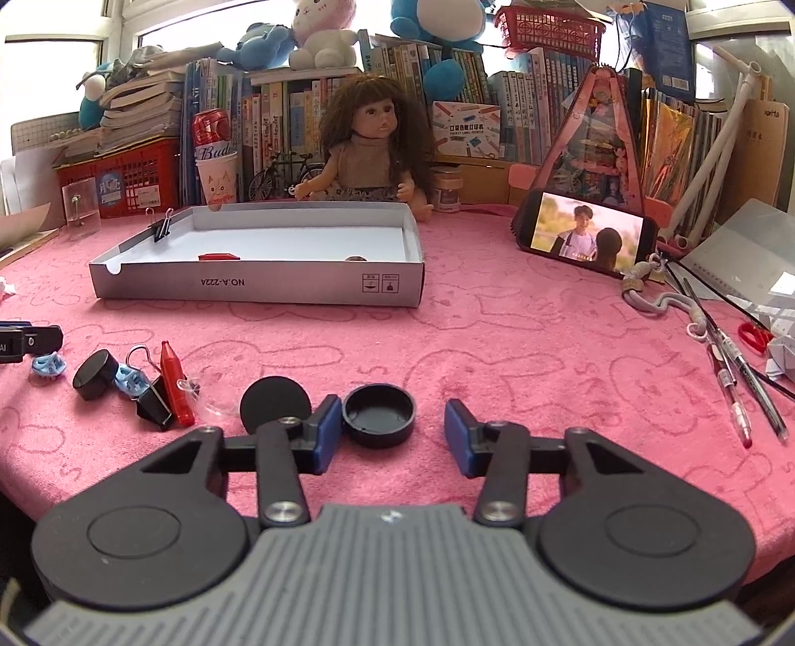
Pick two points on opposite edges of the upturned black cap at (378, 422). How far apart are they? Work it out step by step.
True size ≈ 2.9 cm
Opposite edges: (378, 383), (378, 448)
Apparent size = 448 - 383 = 65 px
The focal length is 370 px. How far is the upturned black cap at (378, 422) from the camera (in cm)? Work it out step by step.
Distance from the camera = focal length · true size / apparent size = 370 · 2.9 / 65 = 16.5 cm
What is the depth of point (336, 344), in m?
0.23
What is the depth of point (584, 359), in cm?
22.3
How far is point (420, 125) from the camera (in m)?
0.52
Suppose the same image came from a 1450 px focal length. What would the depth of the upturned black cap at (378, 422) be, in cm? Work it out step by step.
Distance from the camera = focal length · true size / apparent size = 1450 · 2.9 / 65 = 64.7 cm
